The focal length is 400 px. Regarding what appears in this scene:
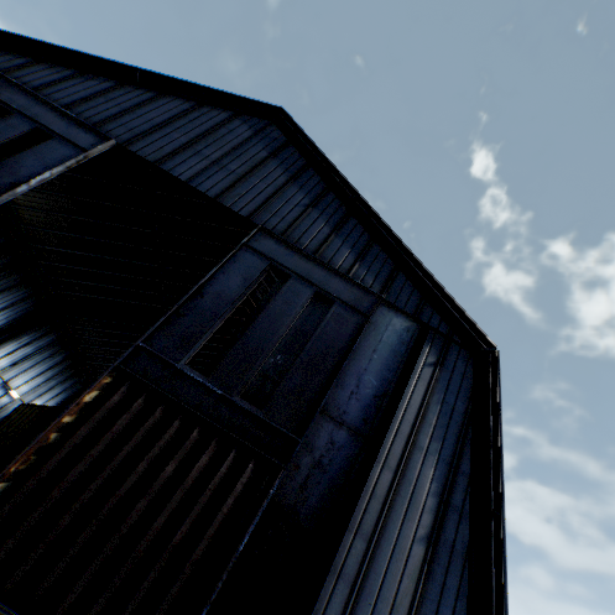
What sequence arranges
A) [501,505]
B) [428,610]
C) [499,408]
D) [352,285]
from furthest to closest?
[352,285], [499,408], [501,505], [428,610]

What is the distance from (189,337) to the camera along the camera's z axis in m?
10.2

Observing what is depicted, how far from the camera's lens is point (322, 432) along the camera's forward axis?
9646 millimetres

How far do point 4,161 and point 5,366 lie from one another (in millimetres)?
22919

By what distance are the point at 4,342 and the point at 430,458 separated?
29477 millimetres

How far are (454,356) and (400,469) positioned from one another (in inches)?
165

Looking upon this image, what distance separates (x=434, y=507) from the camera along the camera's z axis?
915cm

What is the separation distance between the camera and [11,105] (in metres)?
13.6

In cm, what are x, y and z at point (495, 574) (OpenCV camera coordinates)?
(427, 606, 840)

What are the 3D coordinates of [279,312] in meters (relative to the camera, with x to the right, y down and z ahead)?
(-0.77, 0.17, 11.29)

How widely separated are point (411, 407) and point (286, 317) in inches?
169

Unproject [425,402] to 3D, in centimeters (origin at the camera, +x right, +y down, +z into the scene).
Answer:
(333, 270, 1081)

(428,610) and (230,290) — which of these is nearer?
(428,610)

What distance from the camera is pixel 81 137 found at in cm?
1359

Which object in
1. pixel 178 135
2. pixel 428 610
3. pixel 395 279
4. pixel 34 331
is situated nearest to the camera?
pixel 428 610

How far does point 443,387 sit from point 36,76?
1759 centimetres

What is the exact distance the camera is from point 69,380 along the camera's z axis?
3609 centimetres

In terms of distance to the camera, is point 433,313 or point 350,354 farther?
point 433,313

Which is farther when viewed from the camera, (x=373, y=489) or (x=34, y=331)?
(x=34, y=331)

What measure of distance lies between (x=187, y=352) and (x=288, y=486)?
4.06 m

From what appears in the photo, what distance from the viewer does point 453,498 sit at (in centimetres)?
939

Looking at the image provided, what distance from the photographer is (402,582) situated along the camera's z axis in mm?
8089

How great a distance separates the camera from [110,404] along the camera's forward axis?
8.86 m
